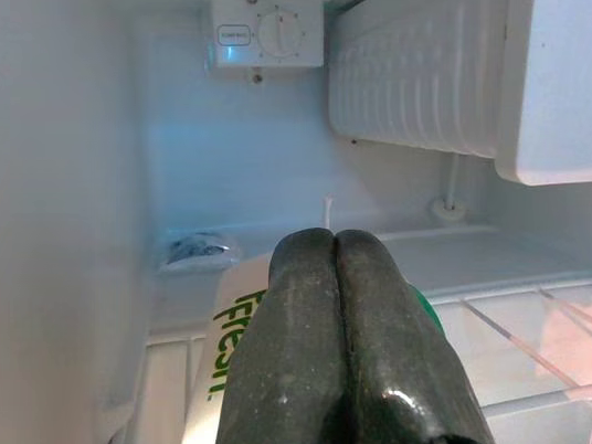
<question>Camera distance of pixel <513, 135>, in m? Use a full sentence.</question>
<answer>Pixel <513, 135> has a depth from the camera of 0.169 metres.</answer>
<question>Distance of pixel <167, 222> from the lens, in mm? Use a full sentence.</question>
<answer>The distance from the camera to pixel <167, 222> is 361 millimetres.</answer>
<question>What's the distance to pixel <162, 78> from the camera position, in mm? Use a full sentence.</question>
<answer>Seen from the camera, pixel <162, 78> lies at a depth of 341 millimetres.</answer>
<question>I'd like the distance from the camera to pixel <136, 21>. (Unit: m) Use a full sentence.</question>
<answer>Seen from the camera, pixel <136, 21> lies at a depth of 0.323 metres.</answer>
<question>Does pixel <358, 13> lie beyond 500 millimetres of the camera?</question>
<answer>No</answer>
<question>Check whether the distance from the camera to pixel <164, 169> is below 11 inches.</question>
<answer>No</answer>
